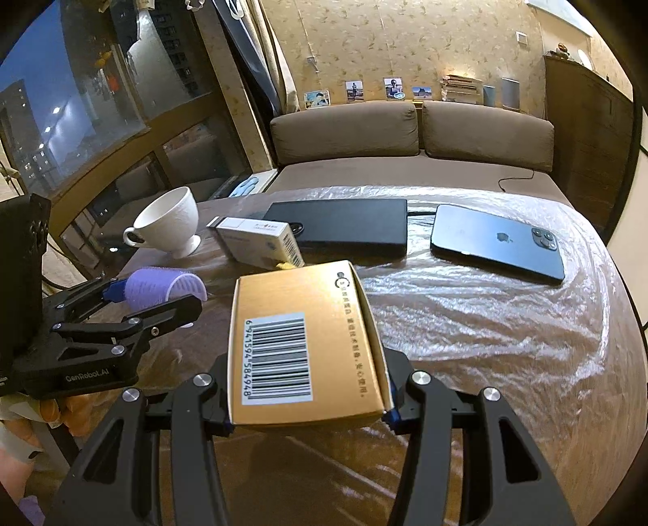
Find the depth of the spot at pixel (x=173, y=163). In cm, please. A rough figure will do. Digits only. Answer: 107
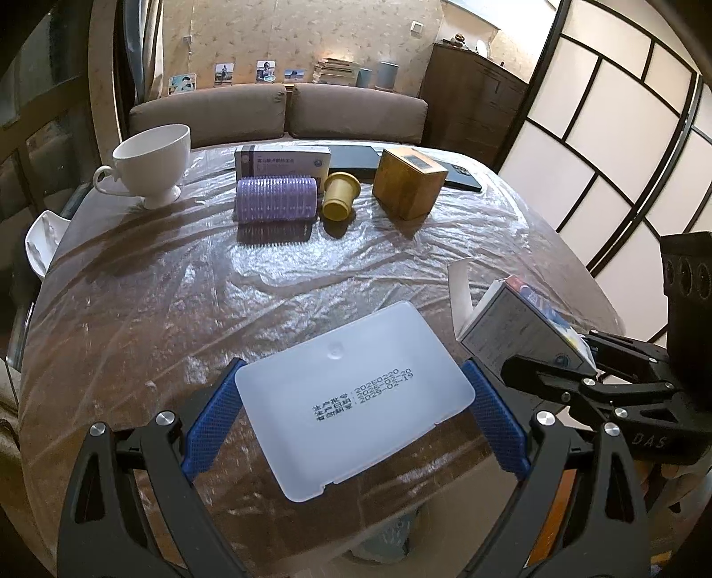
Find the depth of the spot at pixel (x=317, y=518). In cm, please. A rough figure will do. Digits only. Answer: 10
